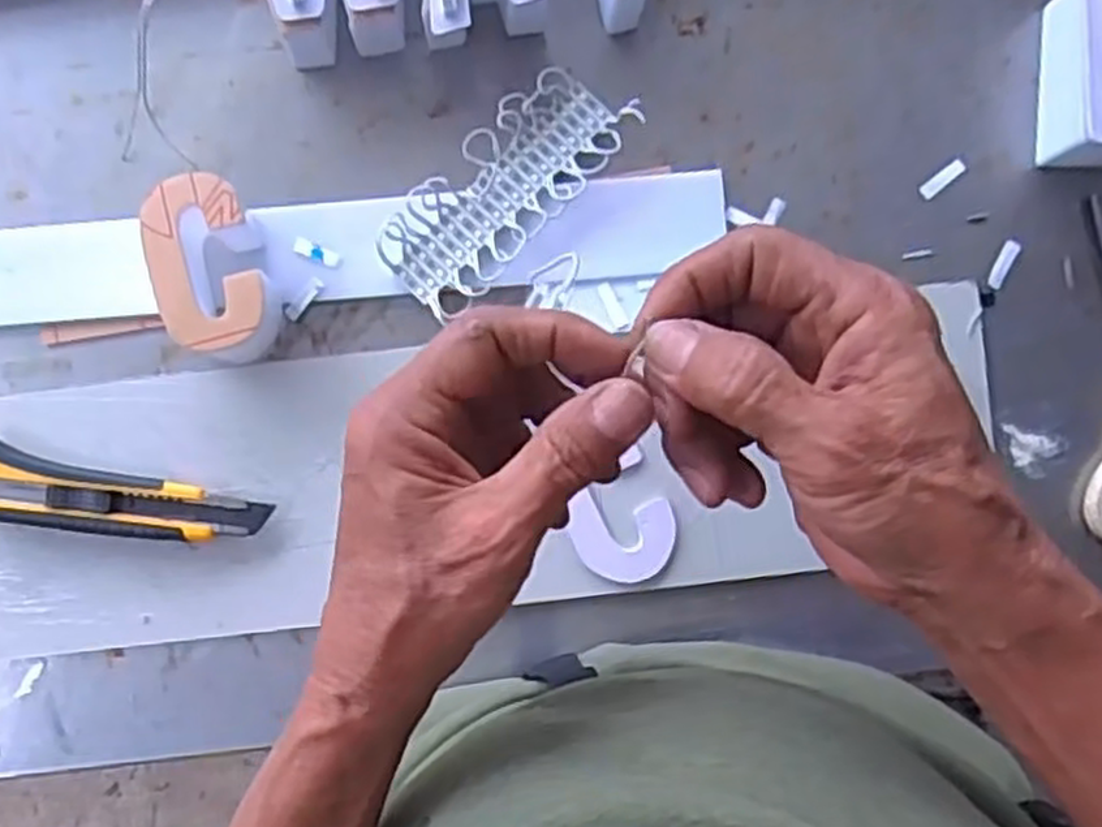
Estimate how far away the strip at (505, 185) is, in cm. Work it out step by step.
Edge pixels: (636, 100), (432, 315)
Real size ~ 15.2 cm
Size in the image = sqrt((636 - 432)**2 + (315 - 100)**2) = 296 px
Focal length ~ 960 px
Distance from the camera = focal length * real size / size in the image = 960 * 15.2 / 296 = 49.3 cm
